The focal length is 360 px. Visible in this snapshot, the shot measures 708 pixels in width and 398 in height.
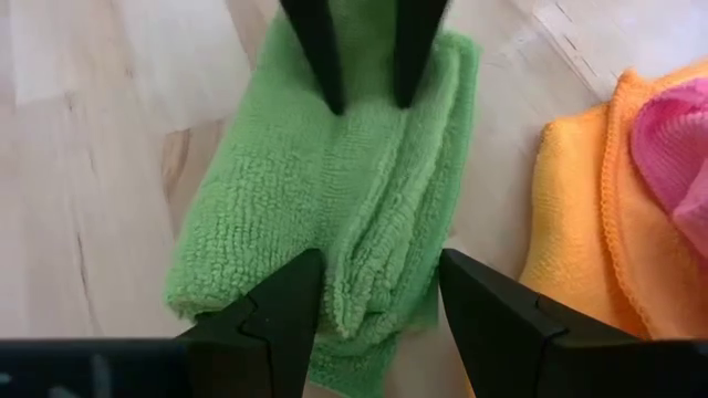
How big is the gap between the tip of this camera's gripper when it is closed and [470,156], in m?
0.060

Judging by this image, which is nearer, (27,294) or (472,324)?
(472,324)

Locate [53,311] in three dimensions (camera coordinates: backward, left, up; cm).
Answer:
(-10.9, 9.2, -3.4)

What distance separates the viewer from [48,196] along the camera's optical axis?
0.125 metres

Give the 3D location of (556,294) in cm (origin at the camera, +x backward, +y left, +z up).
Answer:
(-10.0, -5.7, -2.6)

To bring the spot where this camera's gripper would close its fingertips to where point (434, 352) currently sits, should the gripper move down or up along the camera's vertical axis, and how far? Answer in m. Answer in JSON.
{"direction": "down", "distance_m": 0.028}

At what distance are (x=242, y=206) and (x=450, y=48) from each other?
0.092 metres

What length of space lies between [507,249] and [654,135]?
0.074 meters

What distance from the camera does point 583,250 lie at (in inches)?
4.15

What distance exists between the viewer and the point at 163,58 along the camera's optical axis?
0.154 metres

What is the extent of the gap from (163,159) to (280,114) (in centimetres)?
5.2

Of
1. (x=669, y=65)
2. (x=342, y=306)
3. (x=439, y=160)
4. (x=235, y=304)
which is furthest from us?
(x=669, y=65)

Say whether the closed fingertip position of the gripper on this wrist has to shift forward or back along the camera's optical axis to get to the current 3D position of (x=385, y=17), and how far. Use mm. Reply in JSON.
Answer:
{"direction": "forward", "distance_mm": 24}

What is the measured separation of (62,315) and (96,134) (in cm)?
6.7

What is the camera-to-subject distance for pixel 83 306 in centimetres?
11.0

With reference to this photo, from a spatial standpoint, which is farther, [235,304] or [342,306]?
[342,306]

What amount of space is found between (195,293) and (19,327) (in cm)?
6.6

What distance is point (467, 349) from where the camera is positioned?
0.087 meters

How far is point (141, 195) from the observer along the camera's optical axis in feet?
0.416

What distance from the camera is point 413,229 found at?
10.7cm

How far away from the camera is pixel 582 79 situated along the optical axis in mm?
163

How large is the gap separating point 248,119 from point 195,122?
0.132 feet

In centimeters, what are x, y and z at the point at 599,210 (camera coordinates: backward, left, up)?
(-11.9, -8.2, -0.3)

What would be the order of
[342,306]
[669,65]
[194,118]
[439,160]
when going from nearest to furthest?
[342,306] < [439,160] < [194,118] < [669,65]

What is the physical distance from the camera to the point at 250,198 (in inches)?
3.98

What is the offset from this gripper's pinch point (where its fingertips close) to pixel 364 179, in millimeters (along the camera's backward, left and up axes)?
(0, 7, 25)

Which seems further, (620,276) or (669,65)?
(669,65)
